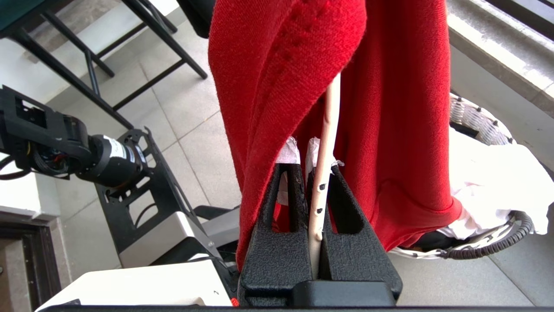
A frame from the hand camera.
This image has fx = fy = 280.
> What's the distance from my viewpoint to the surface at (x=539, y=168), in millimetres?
473 millimetres
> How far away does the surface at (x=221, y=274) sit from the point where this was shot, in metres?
0.478 metres
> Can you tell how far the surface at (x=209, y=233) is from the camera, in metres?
0.722 metres
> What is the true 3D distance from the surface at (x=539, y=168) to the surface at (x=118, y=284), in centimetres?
65.0 centimetres
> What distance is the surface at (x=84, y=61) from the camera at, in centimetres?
134.0 centimetres
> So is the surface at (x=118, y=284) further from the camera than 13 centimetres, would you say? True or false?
True
